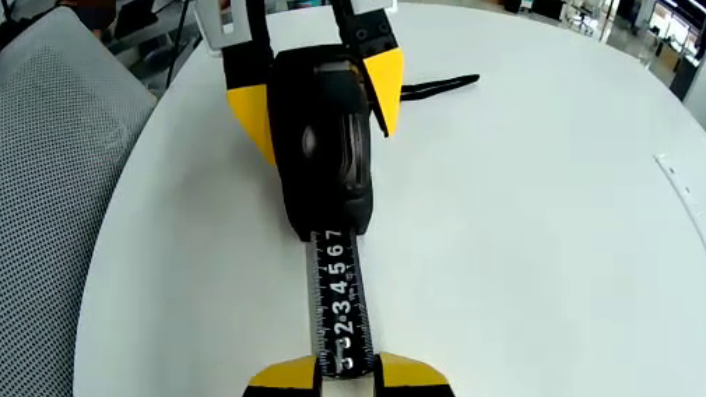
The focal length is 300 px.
The black tape-measure blade has a width of 2.3 centimeters.
From the lens, the black tape-measure blade is about 11.7 centimeters away.
